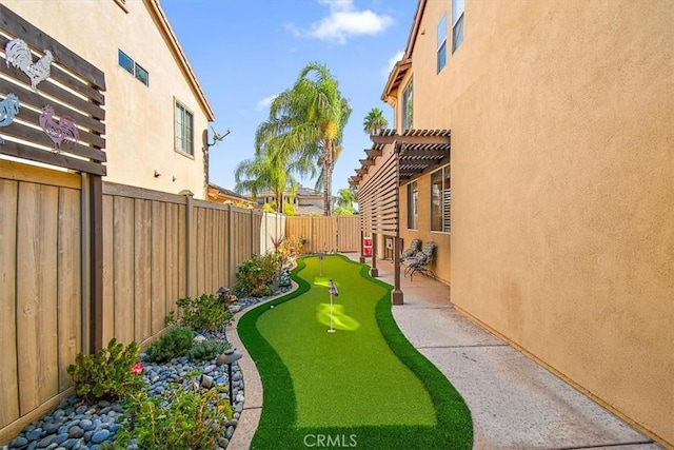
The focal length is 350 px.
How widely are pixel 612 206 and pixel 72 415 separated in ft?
15.0

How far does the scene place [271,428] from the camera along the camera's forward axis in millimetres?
2709

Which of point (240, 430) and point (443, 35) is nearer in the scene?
point (240, 430)

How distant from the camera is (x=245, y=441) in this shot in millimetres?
2541

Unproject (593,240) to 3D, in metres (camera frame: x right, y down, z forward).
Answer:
(2.23, 0.14, 3.06)

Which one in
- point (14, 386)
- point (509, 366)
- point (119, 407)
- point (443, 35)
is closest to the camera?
point (14, 386)

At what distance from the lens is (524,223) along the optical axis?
4109 mm

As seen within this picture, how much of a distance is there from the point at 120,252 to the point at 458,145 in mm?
5384

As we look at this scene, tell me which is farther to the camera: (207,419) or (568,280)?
(568,280)

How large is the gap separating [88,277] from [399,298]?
16.8 feet

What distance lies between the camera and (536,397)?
3150mm

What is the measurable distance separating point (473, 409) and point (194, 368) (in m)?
2.82

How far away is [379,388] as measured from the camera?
3367 millimetres

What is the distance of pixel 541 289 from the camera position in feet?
12.4

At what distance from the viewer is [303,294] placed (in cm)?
782

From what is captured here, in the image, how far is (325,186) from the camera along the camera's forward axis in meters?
20.8

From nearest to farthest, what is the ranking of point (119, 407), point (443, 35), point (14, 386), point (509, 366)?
point (14, 386) → point (119, 407) → point (509, 366) → point (443, 35)

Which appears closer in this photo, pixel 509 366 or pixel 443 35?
pixel 509 366

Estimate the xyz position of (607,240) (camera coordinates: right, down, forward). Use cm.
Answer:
(224, 13, 291)

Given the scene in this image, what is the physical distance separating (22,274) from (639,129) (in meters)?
4.59

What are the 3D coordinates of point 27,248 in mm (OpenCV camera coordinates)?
(-2232, 167, 2539)

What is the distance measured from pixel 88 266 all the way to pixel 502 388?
12.9 ft

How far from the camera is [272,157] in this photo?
2141 cm
